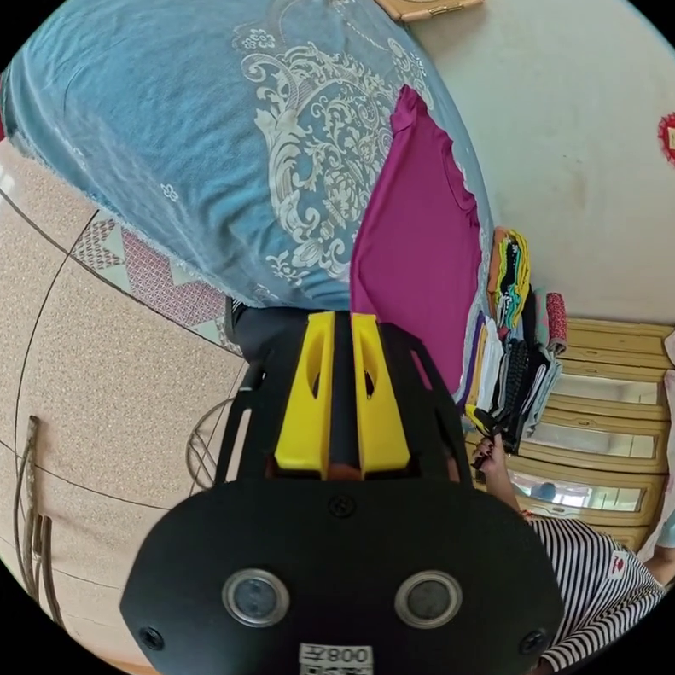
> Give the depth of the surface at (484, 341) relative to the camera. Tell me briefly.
From the lens, the surface at (484, 341) is about 90.1 centimetres away.
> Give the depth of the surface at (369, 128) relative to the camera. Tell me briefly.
From the lens, the surface at (369, 128) is about 31.3 centimetres away.
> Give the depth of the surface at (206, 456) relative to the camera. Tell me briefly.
From the lens, the surface at (206, 456) is about 76.5 centimetres away.
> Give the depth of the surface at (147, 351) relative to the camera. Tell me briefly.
From the lens, the surface at (147, 351) is about 60.7 centimetres away.
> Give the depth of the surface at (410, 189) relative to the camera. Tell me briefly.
From the lens, the surface at (410, 189) is about 41.4 centimetres away.
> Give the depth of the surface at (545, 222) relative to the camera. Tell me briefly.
From the lens, the surface at (545, 222) is about 94.8 centimetres away.
